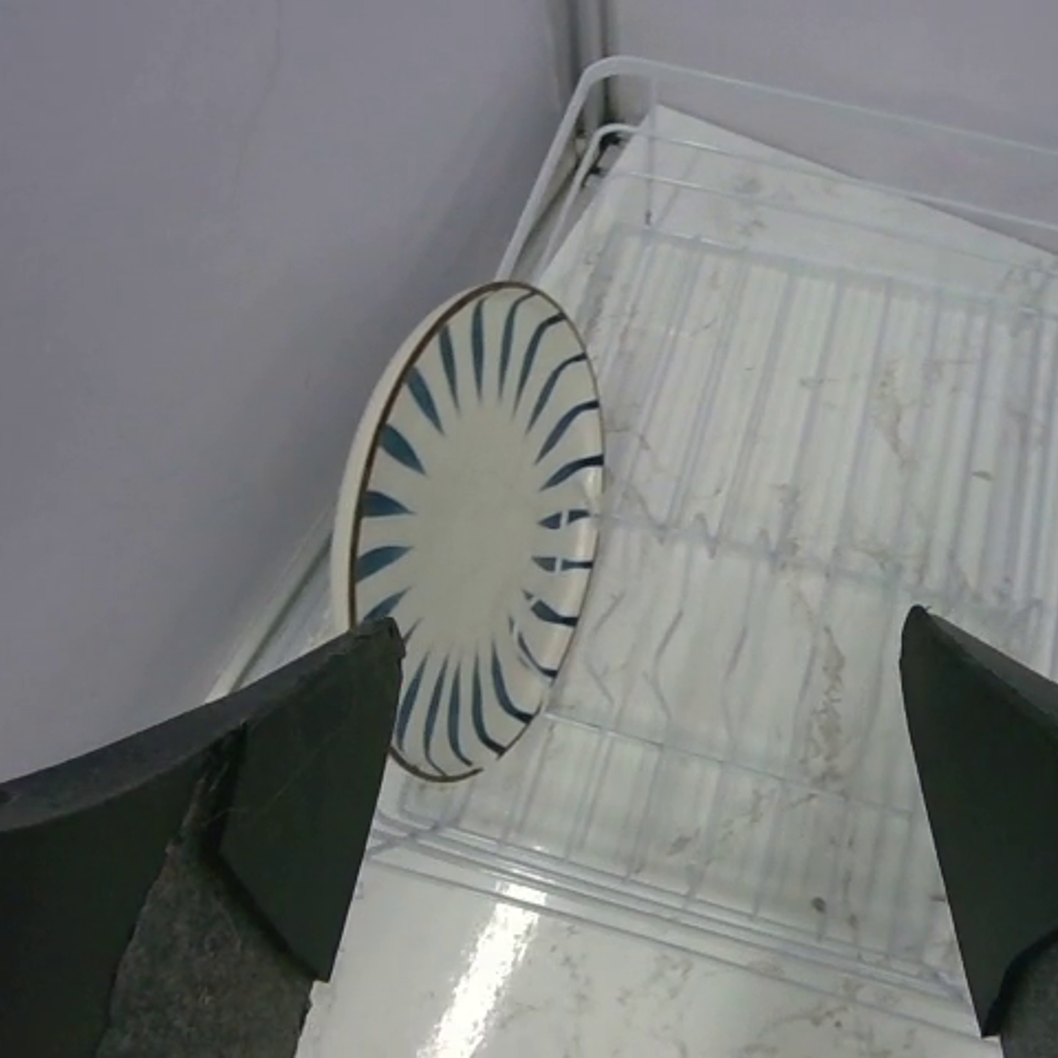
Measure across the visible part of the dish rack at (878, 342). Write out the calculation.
Physical size ≈ 48.1 cm
Opposite edges: (714, 958), (905, 120)
Size in pixels = √((905 - 714)² + (958 - 120)²) = 859 px
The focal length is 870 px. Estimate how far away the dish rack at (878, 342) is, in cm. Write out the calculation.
Depth = focal length · physical size / size in pixels = 870 · 48.1 / 859 = 48.7 cm
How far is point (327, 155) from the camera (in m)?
0.391
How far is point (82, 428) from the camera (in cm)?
33.0
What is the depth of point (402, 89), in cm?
42.1
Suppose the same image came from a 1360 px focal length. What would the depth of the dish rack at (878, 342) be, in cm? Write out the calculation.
Depth = focal length · physical size / size in pixels = 1360 · 48.1 / 859 = 76.2 cm
